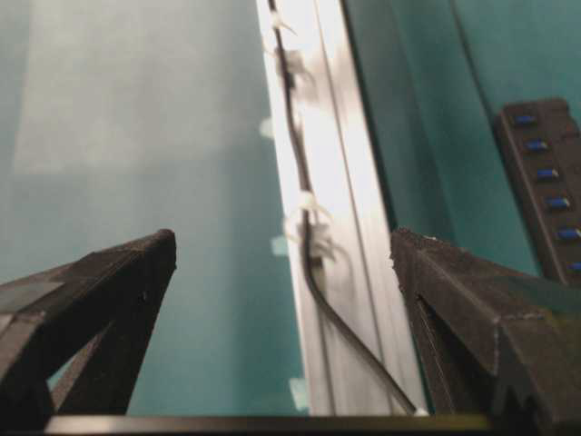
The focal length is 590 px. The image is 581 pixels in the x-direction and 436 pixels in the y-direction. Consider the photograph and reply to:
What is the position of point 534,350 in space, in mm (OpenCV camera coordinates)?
(34, 17, 81)

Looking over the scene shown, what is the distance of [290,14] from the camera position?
1.448 ft

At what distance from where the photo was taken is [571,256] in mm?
339

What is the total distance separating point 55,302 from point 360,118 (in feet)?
1.035

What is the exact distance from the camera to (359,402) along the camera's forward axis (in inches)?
11.93

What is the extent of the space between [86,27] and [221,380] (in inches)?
12.59

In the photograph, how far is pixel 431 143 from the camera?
1.323 feet

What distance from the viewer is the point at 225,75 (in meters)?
0.450

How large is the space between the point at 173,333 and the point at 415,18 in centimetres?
30.0

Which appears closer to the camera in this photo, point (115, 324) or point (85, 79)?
point (115, 324)

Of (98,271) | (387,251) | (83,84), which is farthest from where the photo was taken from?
(83,84)

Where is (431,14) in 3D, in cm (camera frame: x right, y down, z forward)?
(11.3, -16.5, 46.0)

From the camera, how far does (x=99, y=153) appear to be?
426 mm

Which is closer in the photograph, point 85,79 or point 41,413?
point 41,413

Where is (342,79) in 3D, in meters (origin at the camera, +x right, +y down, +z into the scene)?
(0.038, -0.101, 0.406)

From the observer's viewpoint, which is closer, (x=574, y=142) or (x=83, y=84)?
(x=574, y=142)

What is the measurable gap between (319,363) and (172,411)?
0.091m

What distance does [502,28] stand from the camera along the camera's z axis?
44.8 centimetres

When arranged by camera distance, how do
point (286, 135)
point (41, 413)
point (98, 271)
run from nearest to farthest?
point (41, 413) < point (98, 271) < point (286, 135)

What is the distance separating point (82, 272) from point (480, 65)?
15.30 inches

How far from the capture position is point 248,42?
46.4 cm

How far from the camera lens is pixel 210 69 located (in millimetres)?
454

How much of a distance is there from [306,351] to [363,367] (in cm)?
3.1
